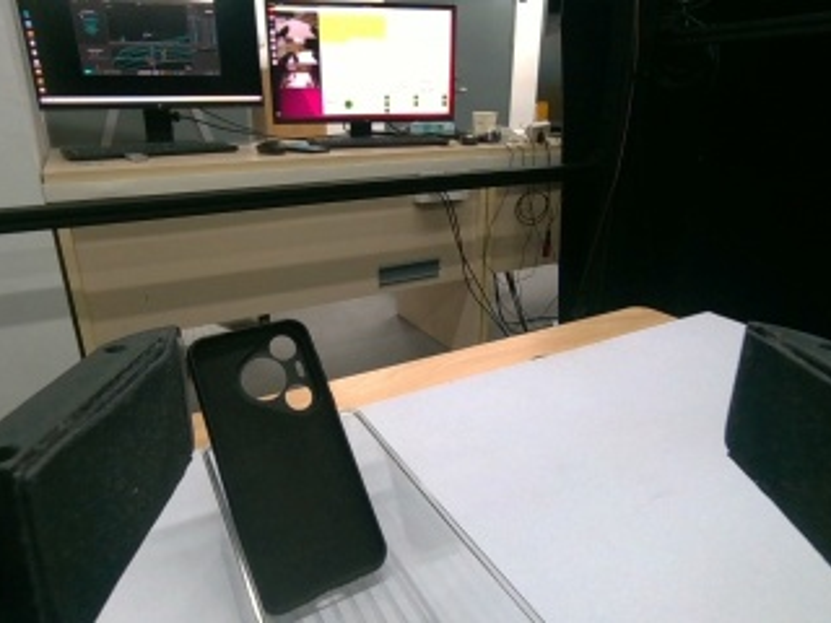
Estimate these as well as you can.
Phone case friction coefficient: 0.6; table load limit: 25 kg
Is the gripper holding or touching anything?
The gripper doesn't appear to be holding anything, as its jaws are wide open.
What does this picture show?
A black phone case with camera cutouts stands propped up on a clear stand on a white-topped table, between two dark gripper jaws, with a desk and two monitors in the background.
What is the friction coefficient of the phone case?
The phone case's friction coefficient is given as 0.6.
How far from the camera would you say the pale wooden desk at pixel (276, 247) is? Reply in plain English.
Along the camera's viewing axis, the pale wooden desk at pixel (276, 247) is 150.2 cm out.
